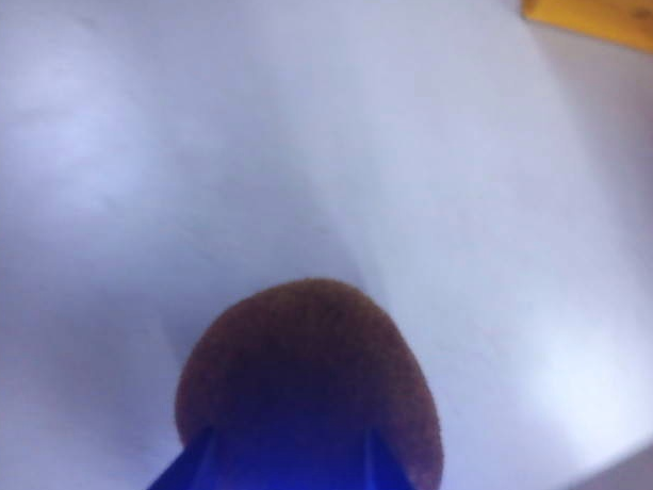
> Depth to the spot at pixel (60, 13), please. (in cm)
13.3 centimeters
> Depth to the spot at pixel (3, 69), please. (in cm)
12.9 centimeters
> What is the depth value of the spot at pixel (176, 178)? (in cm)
14.1 centimeters
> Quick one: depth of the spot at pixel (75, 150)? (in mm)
133 millimeters
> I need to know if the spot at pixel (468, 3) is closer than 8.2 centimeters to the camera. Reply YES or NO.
NO
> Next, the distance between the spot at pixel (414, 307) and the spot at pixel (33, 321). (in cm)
11.2 centimeters
